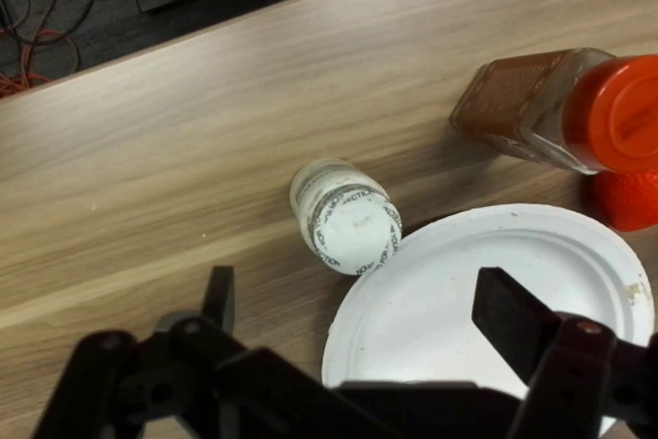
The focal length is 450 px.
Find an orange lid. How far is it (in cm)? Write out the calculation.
Location: (611, 115)
Edge pixels: (612, 59), (612, 170)
Size in the image = 170 - 59 = 111 px
Actual size: about 4.1 cm
Distance = focal length * actual size / size in the image = 450 * 4.1 / 111 = 16.6 cm
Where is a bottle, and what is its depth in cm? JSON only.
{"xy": [562, 106], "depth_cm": 18.2}
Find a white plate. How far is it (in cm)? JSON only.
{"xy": [407, 338], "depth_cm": 30.7}
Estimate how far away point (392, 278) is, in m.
0.28
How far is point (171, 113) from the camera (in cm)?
26.3
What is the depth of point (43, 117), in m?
0.26
